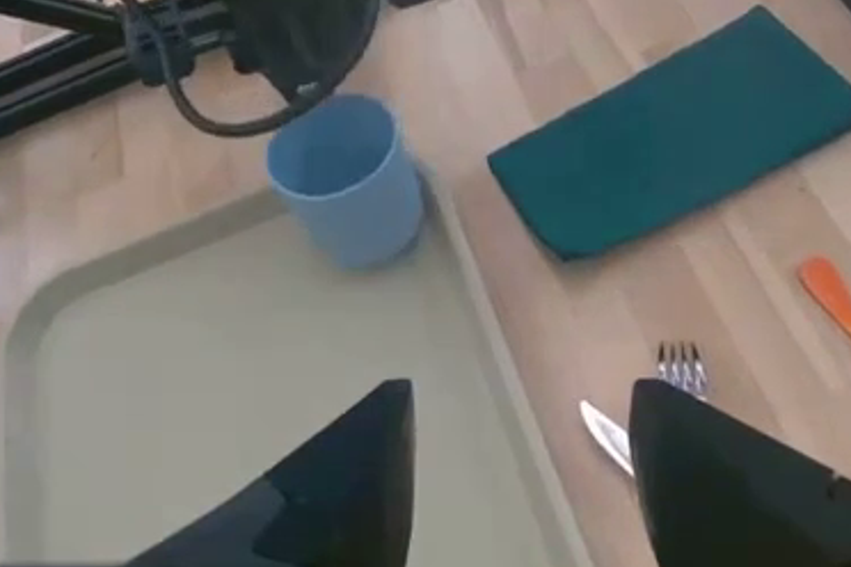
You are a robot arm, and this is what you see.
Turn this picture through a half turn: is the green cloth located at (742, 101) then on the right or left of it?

left

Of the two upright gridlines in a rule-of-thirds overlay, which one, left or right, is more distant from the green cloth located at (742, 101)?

left

